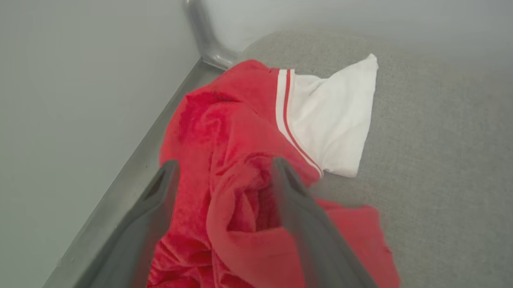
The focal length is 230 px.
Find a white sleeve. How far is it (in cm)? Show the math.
Pixel: (332, 113)
Edge pixels: (275, 108), (370, 117)
Apparent span = √((370 − 275)² + (117 − 108)²) = 95 px
Physical span ≈ 9.7 cm
Distance from the camera = focal length × physical span ÷ apparent span = 230 × 9.7 ÷ 95 = 23.5 cm
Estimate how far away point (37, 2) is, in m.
0.277
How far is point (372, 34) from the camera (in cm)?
40.1
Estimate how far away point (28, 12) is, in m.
0.274
